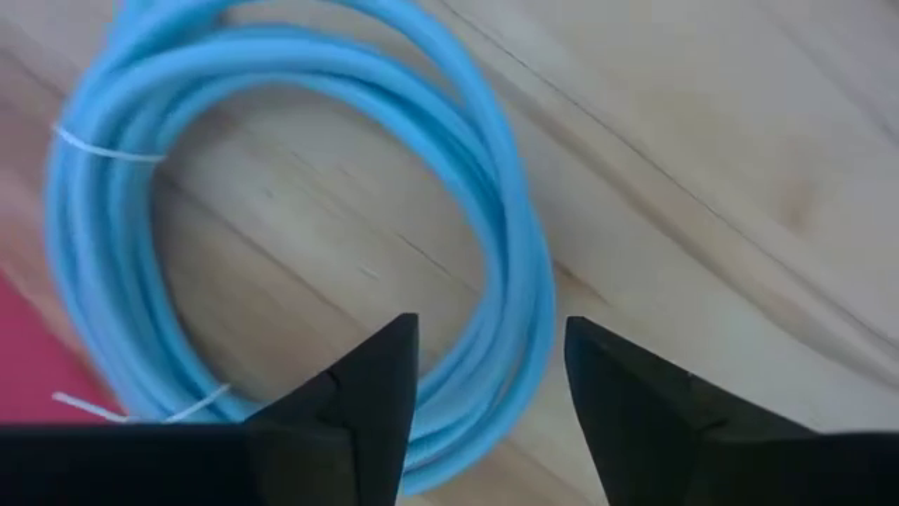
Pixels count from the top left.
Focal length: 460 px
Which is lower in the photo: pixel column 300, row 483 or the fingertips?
Pixel column 300, row 483.
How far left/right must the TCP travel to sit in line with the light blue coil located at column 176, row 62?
Left 3 in.
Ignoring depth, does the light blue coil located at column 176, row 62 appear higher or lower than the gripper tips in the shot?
Higher.
